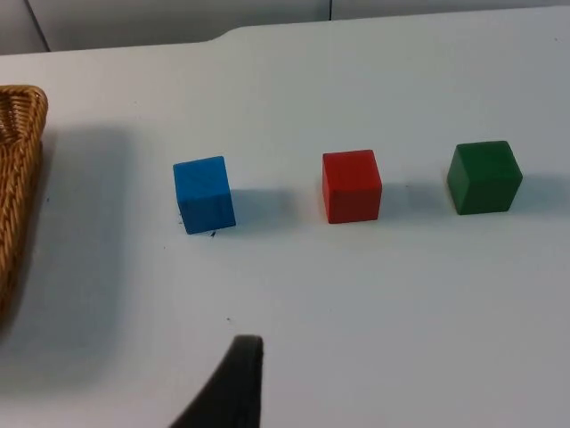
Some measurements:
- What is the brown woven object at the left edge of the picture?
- It looks like a wicker basket, only partly in view.
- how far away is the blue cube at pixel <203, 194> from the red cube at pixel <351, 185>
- About 13.3cm
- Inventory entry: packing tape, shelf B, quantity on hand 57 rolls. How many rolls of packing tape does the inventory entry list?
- The entry lists 57 rolls of packing tape.
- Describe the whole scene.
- Three cubes, one blue, one red and one green, sit in a row on a white tabletop. Part of a brown woven basket shows at the left edge, and a dark shape that is probably part of the gripper comes in from the bottom.
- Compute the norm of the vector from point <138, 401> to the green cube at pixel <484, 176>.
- About 34.7cm
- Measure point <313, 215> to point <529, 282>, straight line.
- About 20.1cm
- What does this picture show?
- It shows a blue, a red and a green cube on a white table, with part of a woven basket at the left.
